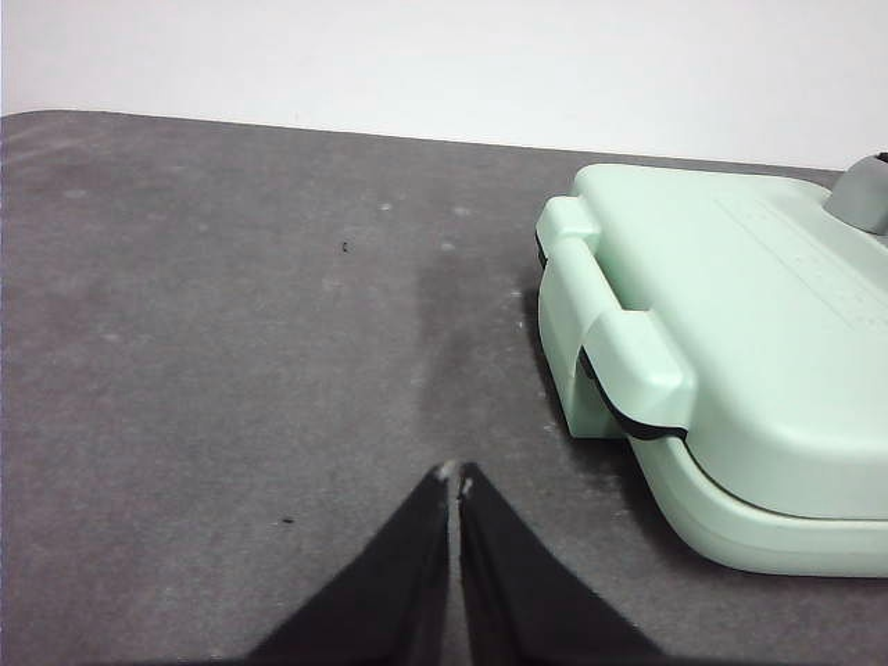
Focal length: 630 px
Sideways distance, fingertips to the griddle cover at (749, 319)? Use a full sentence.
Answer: The left/right displacement of the griddle cover at (749, 319) relative to the tool tip is 11.2 centimetres to the right.
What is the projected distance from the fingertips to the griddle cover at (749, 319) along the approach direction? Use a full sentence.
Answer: The remaining forward travel before the fingers are even with the griddle cover at (749, 319) is 12.3 centimetres.
